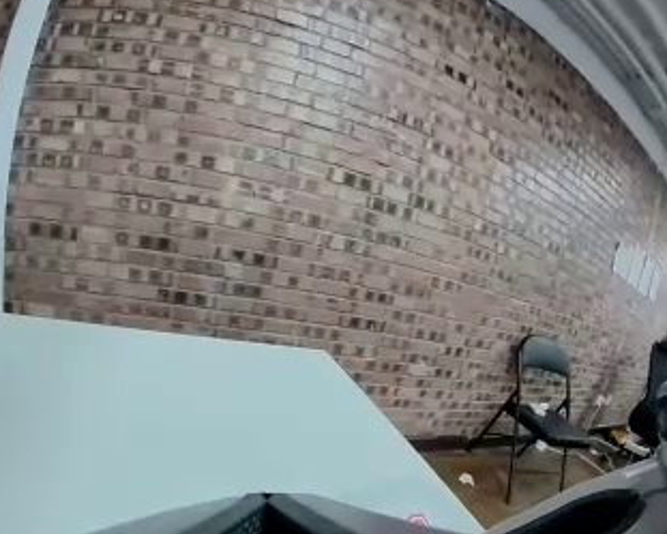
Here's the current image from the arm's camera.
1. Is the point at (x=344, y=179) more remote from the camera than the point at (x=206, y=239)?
Yes.
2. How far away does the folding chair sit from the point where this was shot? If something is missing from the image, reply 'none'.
The distance between the lens and the folding chair is 203 centimeters.
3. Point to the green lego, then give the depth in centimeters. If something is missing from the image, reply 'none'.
none
